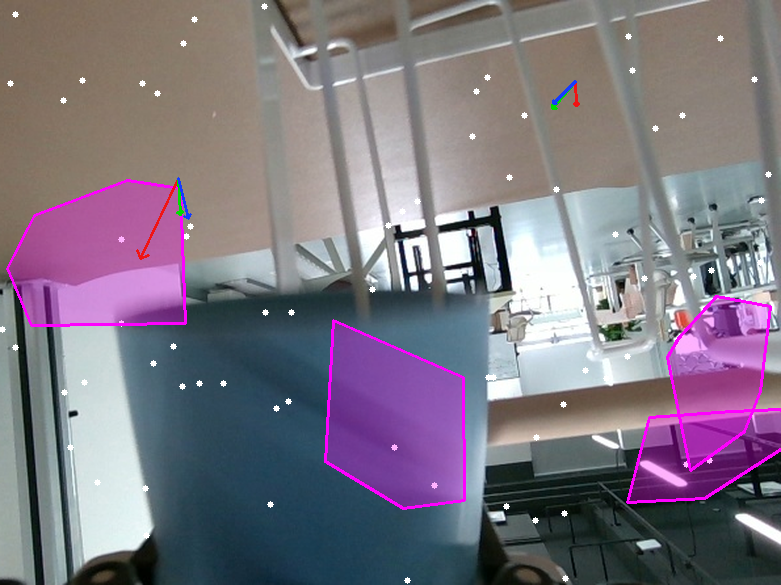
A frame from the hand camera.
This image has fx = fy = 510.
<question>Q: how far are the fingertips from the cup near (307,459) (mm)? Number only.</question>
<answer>82</answer>
